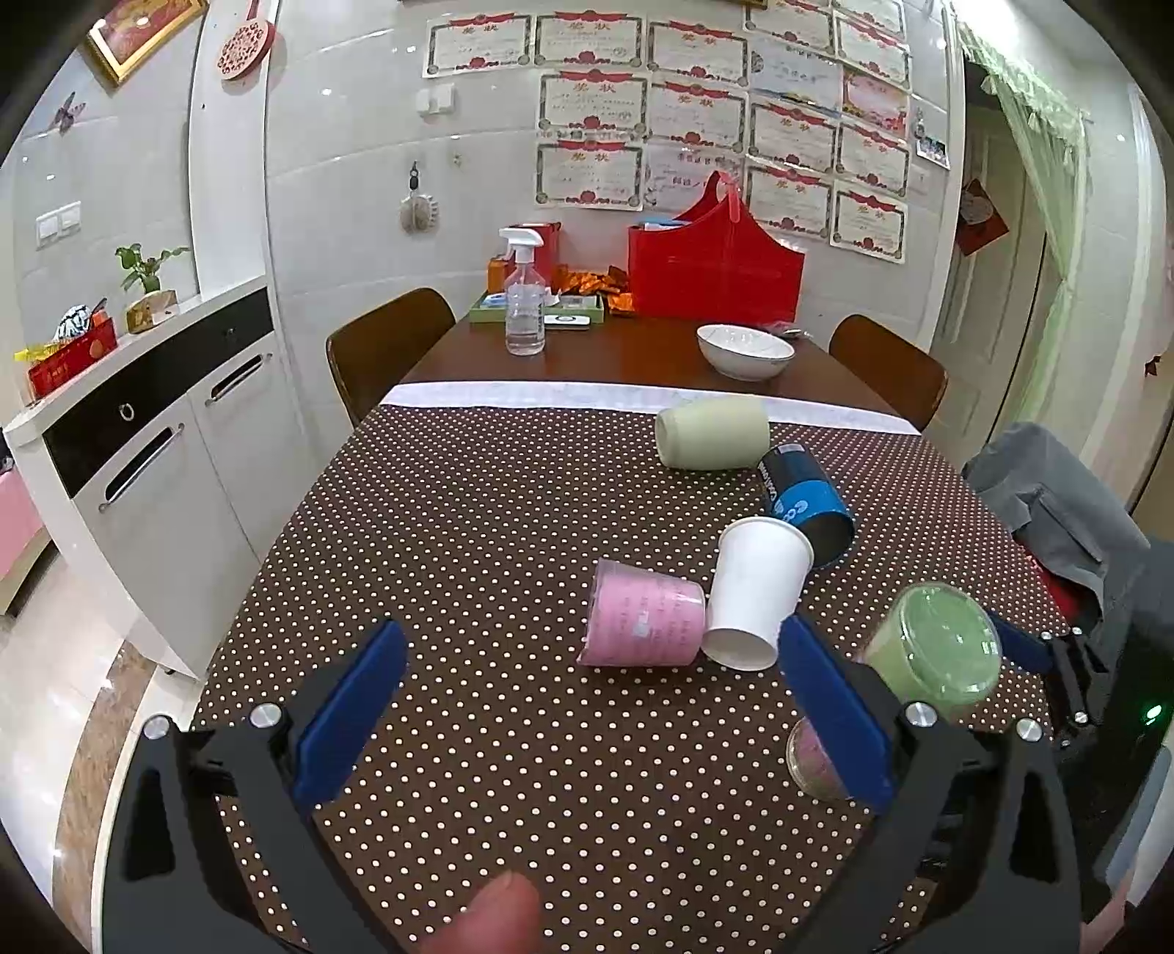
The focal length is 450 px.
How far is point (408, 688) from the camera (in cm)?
26.0
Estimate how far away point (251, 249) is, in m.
0.950
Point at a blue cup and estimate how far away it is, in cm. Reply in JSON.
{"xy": [806, 505], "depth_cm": 33.5}
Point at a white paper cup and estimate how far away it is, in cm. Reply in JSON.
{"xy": [755, 593], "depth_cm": 26.9}
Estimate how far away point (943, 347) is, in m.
1.676
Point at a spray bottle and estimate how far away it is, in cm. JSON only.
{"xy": [524, 304], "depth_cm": 70.5}
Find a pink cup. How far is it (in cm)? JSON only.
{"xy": [641, 622], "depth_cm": 25.5}
